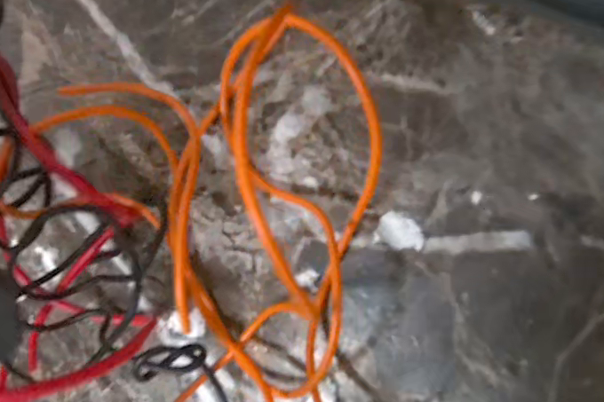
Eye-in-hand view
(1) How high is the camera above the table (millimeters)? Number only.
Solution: 114
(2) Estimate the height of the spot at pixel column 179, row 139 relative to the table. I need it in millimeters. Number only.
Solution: 0
